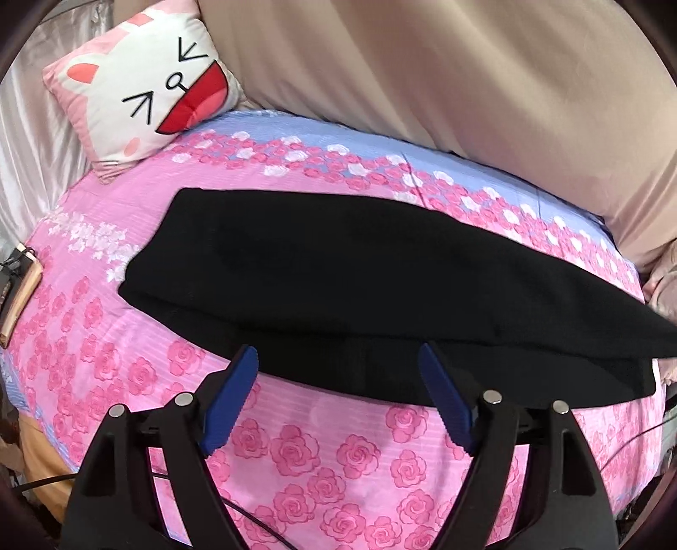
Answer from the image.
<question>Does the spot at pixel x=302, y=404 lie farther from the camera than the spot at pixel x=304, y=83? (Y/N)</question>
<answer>N</answer>
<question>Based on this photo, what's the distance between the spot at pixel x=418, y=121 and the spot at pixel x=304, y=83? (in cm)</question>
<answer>Around 23.0 cm</answer>
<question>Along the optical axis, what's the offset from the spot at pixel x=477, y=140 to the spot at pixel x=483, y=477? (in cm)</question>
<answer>Around -34.6 cm</answer>
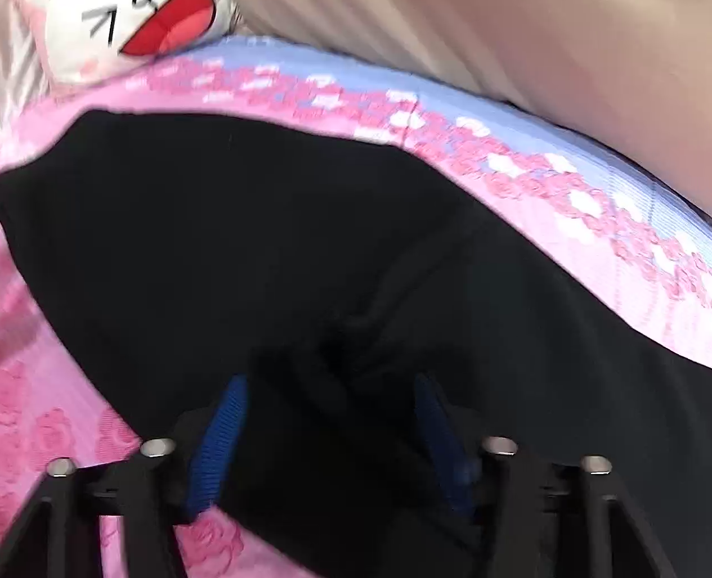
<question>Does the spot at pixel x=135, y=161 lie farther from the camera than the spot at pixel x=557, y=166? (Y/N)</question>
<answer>N</answer>
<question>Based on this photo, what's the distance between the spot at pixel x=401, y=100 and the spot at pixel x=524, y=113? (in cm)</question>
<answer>Around 16.4 cm</answer>
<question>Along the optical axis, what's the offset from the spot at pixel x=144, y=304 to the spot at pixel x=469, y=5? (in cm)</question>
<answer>Around 11.1 cm</answer>
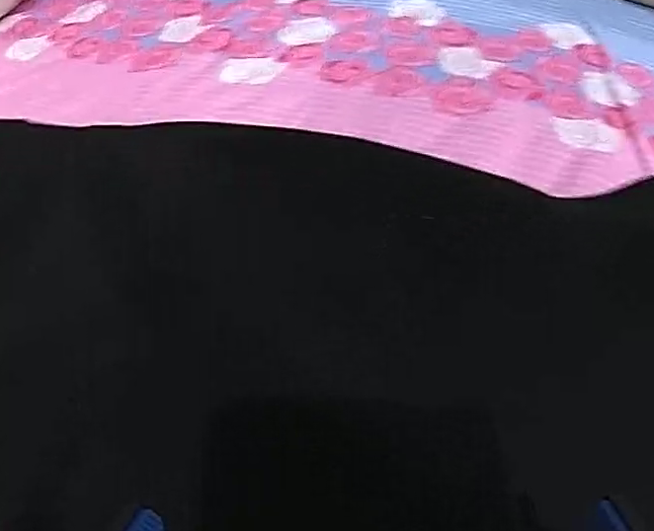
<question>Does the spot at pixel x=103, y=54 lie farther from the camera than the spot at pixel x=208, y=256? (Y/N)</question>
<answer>Y</answer>
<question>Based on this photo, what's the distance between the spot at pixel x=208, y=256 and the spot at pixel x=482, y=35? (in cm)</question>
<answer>Around 25.5 cm</answer>
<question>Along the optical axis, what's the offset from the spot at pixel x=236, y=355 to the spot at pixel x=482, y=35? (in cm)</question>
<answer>Around 16.8 cm</answer>
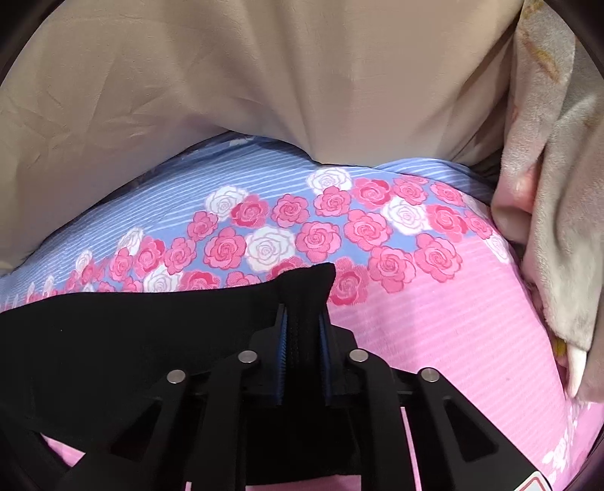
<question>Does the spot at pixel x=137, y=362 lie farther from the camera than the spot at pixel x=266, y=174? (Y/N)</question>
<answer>N</answer>
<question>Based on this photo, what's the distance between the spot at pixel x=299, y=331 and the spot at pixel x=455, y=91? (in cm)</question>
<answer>Around 24.7 cm</answer>
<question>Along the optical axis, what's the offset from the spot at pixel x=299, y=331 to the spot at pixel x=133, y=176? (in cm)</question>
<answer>Around 9.5 cm</answer>
